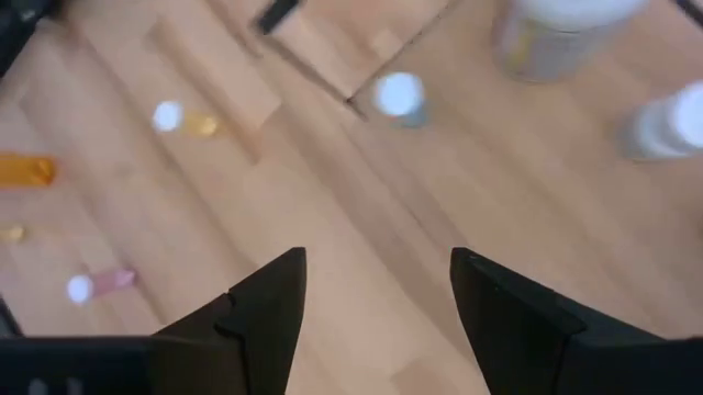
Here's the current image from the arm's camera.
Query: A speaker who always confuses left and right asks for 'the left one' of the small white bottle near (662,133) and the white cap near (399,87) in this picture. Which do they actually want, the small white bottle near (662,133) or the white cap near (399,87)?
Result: the small white bottle
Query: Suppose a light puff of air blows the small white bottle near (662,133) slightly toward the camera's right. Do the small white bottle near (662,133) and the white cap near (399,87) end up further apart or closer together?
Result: further apart
